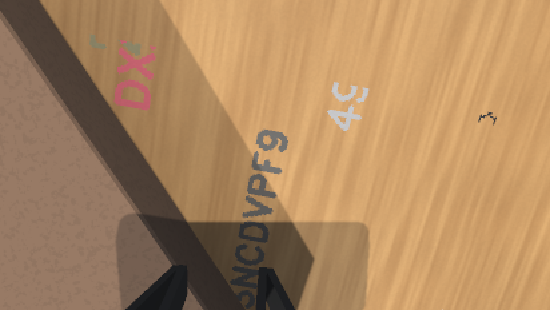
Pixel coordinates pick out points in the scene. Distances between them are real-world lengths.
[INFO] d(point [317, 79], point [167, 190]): 6 cm
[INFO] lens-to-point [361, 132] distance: 15 cm
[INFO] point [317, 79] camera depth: 15 cm
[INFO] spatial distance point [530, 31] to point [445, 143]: 4 cm
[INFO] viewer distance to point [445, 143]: 15 cm
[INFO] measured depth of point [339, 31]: 14 cm
